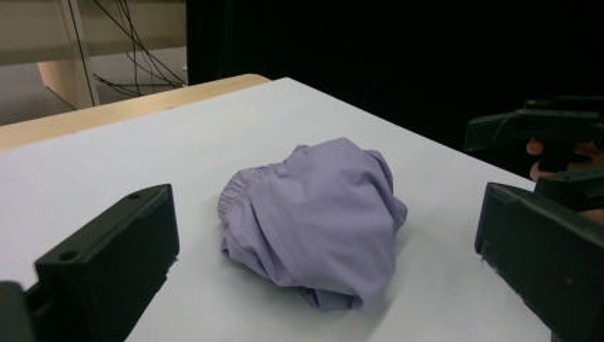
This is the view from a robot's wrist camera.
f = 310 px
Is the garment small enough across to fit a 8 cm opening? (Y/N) N
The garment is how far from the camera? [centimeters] 21.4 cm
